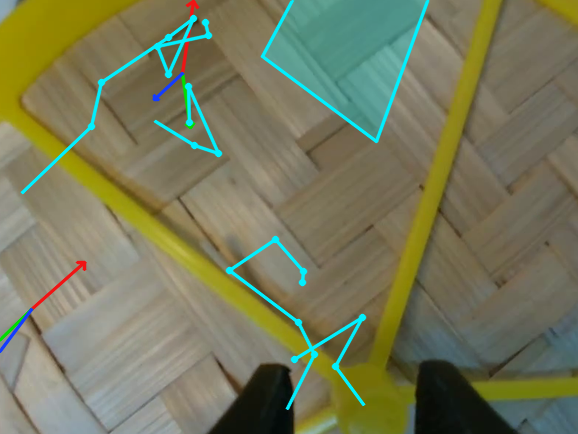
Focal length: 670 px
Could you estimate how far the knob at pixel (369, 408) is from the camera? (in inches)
5.2

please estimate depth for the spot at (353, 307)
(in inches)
5.7

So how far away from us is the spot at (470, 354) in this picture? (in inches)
5.9

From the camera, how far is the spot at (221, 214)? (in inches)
5.8

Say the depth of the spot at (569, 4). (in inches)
6.2

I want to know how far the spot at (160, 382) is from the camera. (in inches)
5.9

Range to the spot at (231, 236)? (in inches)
5.8

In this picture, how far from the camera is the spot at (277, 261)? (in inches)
5.7

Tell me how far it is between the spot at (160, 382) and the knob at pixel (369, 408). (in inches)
1.9

